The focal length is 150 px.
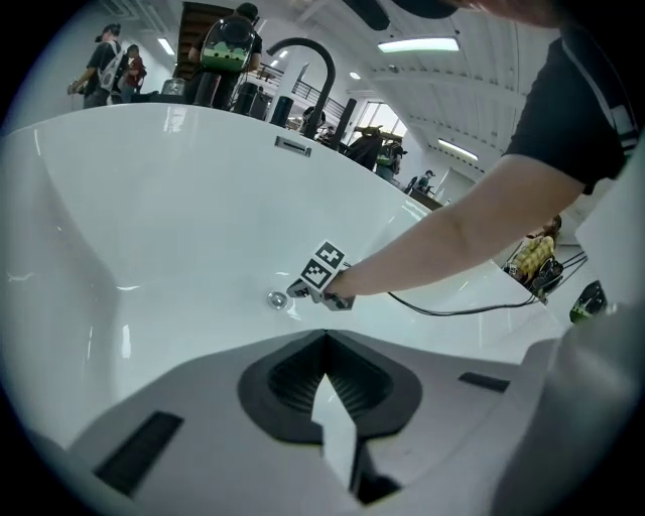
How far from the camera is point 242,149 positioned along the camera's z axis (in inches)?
11.26

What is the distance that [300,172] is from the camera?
15.72 inches

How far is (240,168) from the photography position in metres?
0.308

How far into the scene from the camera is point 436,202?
1430 millimetres

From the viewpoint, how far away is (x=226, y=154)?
0.895 feet

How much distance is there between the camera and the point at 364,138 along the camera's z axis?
1.314 meters

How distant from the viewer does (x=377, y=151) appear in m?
1.261

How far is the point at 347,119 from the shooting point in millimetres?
364
